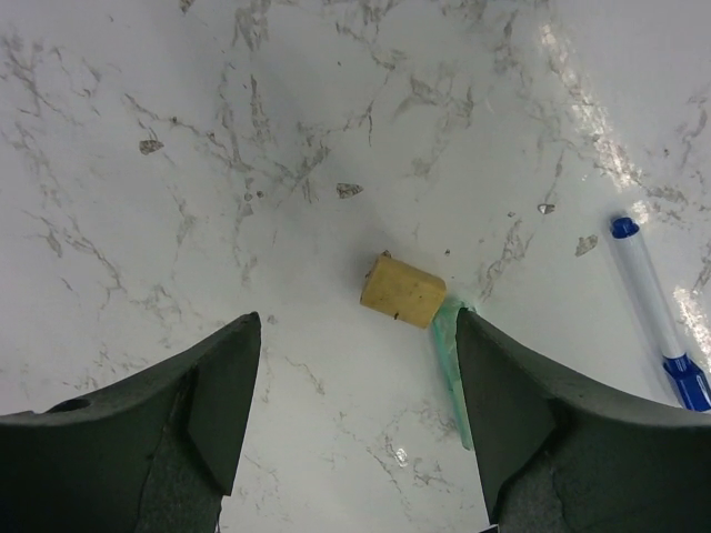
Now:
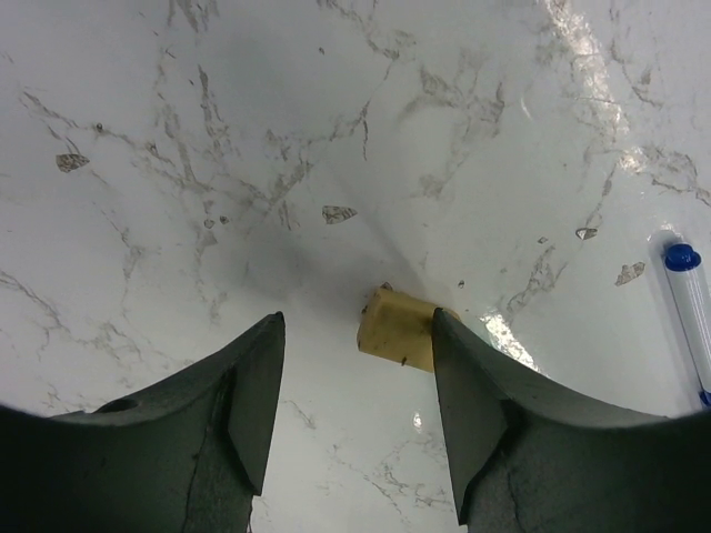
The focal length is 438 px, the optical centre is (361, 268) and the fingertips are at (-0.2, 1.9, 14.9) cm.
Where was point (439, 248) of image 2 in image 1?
[428, 220]
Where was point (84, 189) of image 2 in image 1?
[157, 168]
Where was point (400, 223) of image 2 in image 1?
[397, 199]
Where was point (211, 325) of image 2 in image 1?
[242, 288]
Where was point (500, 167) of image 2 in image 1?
[473, 152]
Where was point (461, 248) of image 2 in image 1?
[446, 220]
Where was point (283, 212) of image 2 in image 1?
[306, 188]
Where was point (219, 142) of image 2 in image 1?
[261, 131]
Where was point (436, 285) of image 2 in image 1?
[426, 254]
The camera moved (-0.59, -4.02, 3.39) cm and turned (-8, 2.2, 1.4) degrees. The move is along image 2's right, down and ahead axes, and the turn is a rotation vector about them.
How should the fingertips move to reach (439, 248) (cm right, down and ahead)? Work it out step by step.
Same point in image 1: (428, 220)
Lens distortion: small
With the camera's turn undone = (428, 220) rotated by (8, -2.2, -1.4) degrees = (410, 156)
Shift in y = 156 - 248 = -92 px
Pixels from centre = 156 - 268 = -112 px
Depth = (focal length * move down - pixels from centre * move ahead) / shift = (438 * (-4.02) - (-112) * 3.39) / (-92) = (-1760.76 - (-379.68)) / (-92) = -1381.08 / (-92) = 15.0 cm
Right of the camera = (x - centre x) * depth / focal length = (439 - 361) * 15.0 / 438 = 2.7 cm
Down from the camera = (y - centre y) * depth / focal length = (248 - 268) * 15.0 / 438 = -0.7 cm
Offset = (right, down, depth) - fingertips = (2.7, -0.7, 15.0) - (-0.2, 1.9, 14.9) = (2.9, -2.6, 0.1) cm
If I closed now, would that point be between the fingertips? no
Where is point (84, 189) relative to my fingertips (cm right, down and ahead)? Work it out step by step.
Same point in image 1: (157, 168)
Lens distortion: small
With the camera's turn undone = (157, 168) rotated by (8, -2.2, -1.4) degrees = (123, 104)
Shift in y = 104 - 189 = -85 px
Pixels from centre = 104 - 268 = -164 px
Depth = (focal length * move down - pixels from centre * move ahead) / shift = (438 * (-4.02) - (-164) * 3.39) / (-85) = (-1760.76 - (-555.96)) / (-85) = -1204.8 / (-85) = 14.2 cm
Right of the camera ~ -9.2 cm
Down from the camera ~ -2.6 cm
Offset = (right, down, depth) - fingertips = (-9.2, -2.6, 14.2) - (-0.2, 1.9, 14.9) = (-9.0, -4.5, -0.7) cm
If I closed now, would that point be between the fingertips? no
